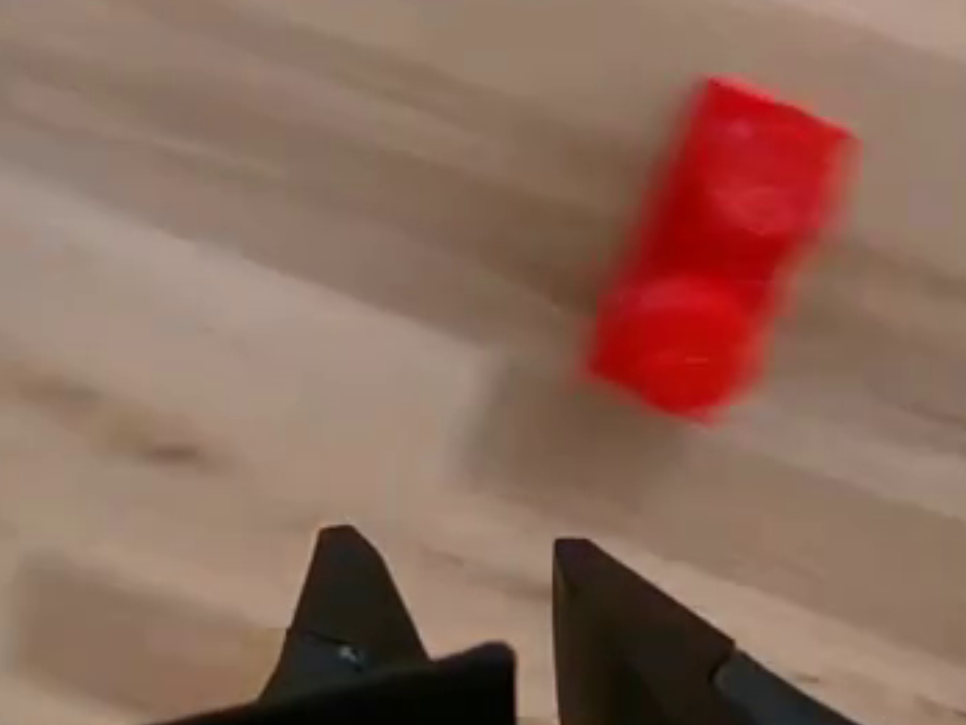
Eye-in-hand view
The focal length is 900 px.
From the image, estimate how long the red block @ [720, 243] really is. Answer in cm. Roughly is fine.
6 cm or so.
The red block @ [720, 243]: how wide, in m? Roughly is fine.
Something like 0.03 m.
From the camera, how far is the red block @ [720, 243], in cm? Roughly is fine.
That's 17 cm.
